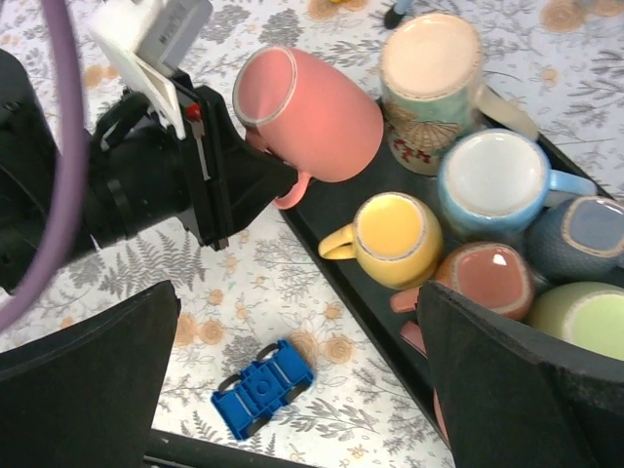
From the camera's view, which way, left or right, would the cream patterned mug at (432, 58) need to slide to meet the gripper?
left
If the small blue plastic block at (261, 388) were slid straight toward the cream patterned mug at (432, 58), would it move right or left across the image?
right
